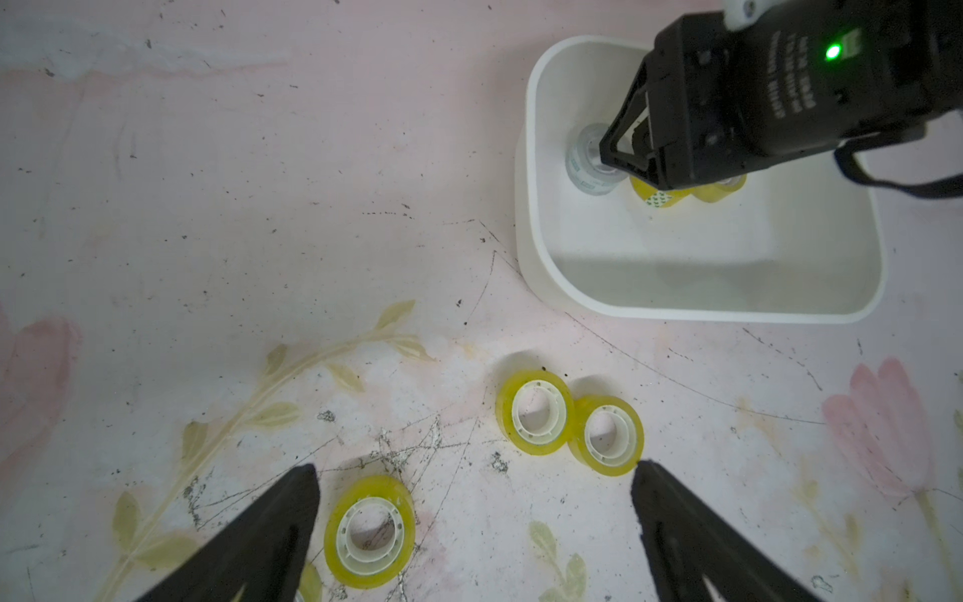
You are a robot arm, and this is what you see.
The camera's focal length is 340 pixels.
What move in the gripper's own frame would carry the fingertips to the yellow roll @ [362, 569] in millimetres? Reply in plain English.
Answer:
To bring the fingertips to the yellow roll @ [362, 569], the gripper must move 60 millimeters left, 117 millimeters down and 37 millimeters forward.
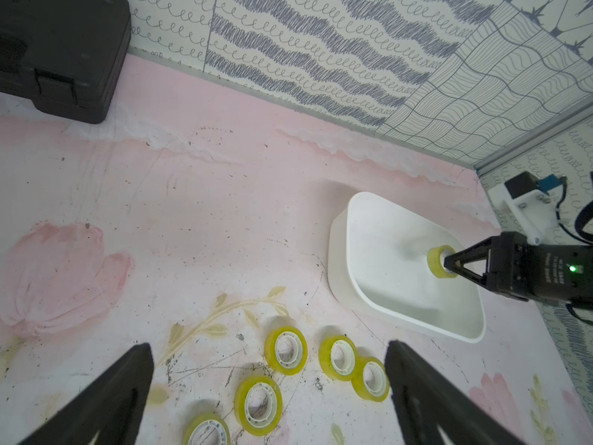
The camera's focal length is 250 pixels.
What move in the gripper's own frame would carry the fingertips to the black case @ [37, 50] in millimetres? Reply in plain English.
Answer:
To bring the fingertips to the black case @ [37, 50], the gripper must move 248 millimeters left, 116 millimeters up and 251 millimeters forward.
